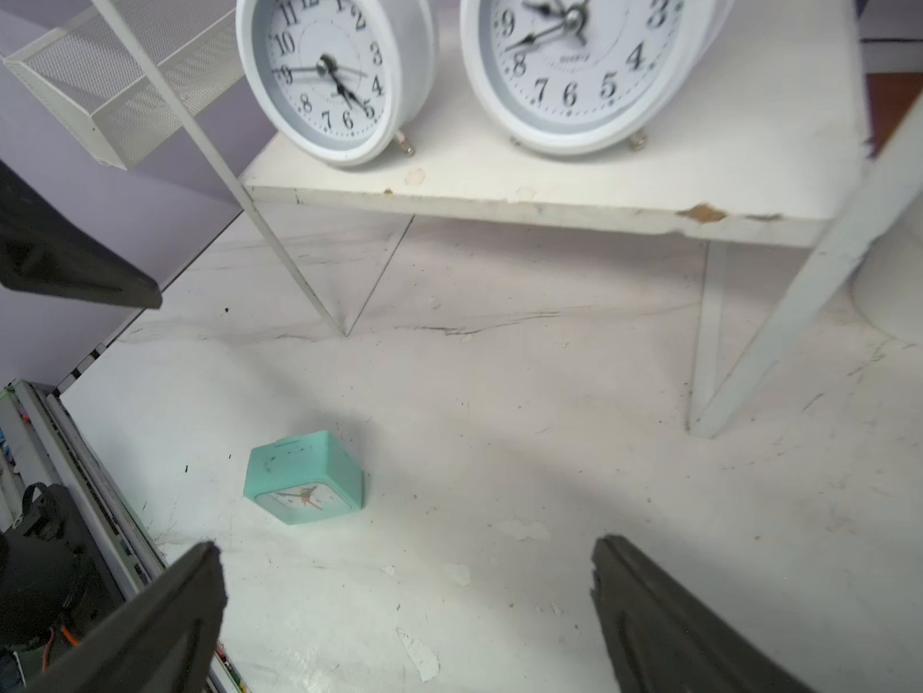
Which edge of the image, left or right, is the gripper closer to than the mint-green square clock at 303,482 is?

right

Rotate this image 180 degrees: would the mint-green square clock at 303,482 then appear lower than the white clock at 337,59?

no

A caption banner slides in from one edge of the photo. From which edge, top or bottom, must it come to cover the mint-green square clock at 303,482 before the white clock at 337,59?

bottom

